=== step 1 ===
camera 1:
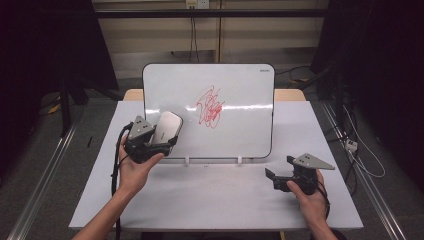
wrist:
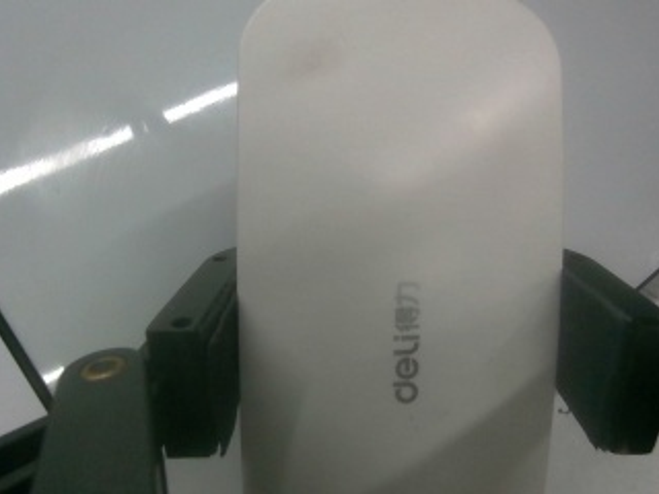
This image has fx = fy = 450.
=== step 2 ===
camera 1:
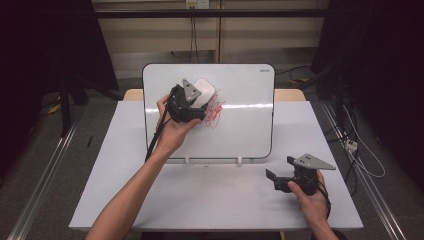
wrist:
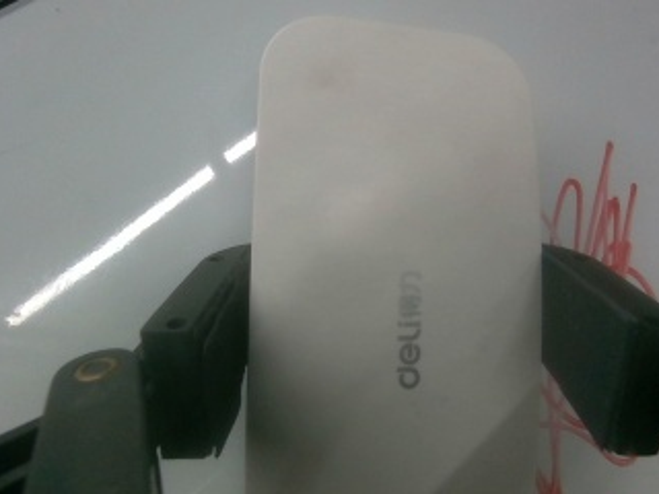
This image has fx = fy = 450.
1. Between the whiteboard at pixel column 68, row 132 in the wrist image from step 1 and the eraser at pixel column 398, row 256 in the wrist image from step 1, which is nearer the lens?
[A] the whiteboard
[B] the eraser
B
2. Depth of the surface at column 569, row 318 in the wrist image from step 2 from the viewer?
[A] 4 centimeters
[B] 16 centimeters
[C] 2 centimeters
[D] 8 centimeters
D
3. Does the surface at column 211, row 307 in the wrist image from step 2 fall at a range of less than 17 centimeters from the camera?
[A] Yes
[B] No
A
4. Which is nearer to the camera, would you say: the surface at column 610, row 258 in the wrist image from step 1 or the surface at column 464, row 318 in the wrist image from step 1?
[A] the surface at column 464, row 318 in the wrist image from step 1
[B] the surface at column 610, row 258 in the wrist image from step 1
A
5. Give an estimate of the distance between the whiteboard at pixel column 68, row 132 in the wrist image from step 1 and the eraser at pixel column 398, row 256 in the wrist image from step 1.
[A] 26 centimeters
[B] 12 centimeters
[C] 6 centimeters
B
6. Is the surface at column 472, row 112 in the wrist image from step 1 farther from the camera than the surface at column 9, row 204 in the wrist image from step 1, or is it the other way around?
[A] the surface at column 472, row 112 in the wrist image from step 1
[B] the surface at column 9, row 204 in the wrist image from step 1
B
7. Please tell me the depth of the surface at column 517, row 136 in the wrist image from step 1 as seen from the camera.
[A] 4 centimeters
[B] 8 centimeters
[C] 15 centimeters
B
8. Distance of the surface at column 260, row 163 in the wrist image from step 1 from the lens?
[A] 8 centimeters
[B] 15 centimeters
A
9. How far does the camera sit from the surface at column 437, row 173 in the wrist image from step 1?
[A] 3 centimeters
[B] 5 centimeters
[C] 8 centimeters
C
